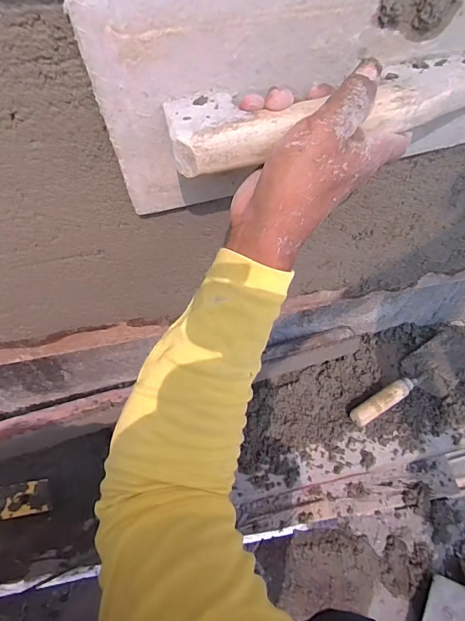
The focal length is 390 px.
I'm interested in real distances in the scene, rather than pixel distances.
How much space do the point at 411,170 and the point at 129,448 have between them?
384mm

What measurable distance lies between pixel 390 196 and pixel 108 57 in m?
0.311

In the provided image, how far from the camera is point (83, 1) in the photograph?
238mm

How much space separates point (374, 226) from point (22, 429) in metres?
0.586

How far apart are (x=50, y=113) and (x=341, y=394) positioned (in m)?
0.617

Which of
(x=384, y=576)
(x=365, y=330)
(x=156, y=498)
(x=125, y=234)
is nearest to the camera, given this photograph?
(x=156, y=498)

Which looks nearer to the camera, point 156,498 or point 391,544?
point 156,498

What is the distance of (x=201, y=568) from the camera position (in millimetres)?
248

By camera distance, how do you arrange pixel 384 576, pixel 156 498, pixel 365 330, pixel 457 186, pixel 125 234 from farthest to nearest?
pixel 365 330, pixel 384 576, pixel 457 186, pixel 125 234, pixel 156 498

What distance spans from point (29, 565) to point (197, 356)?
60.7 cm

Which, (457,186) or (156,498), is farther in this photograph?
(457,186)

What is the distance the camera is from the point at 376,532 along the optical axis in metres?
0.655

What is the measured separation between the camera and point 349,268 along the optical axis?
53.0 centimetres

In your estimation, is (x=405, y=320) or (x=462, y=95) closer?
(x=462, y=95)

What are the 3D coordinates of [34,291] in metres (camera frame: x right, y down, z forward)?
(-0.219, -0.020, 0.444)

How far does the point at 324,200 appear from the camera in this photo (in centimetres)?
26.0

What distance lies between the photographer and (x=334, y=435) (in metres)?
0.678

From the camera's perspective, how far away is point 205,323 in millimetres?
290

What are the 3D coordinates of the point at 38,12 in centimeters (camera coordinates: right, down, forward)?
(-11.6, -17.8, 24.4)

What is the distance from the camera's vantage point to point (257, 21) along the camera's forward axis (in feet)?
0.865

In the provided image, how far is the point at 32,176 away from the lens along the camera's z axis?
0.327m

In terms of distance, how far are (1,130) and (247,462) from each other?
0.555 meters

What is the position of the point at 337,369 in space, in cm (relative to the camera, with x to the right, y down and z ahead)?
(19.6, 11.1, 72.7)
